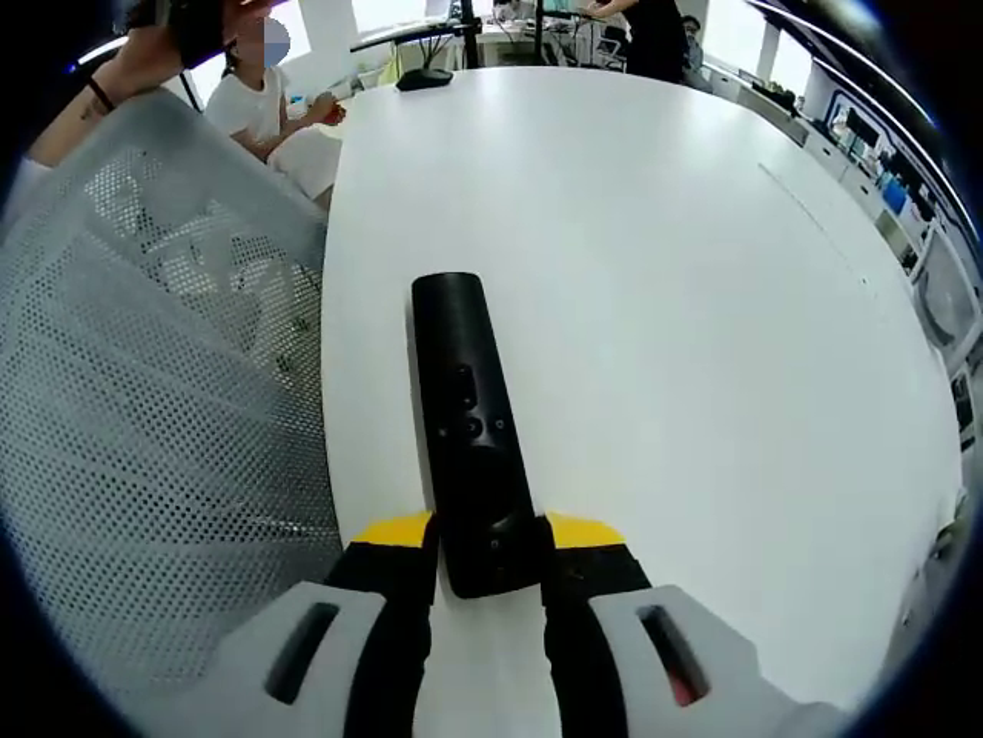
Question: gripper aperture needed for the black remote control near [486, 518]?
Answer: It's about 3.5 centimetres across.

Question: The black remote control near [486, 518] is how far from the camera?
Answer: I'd say 10.9 centimetres.

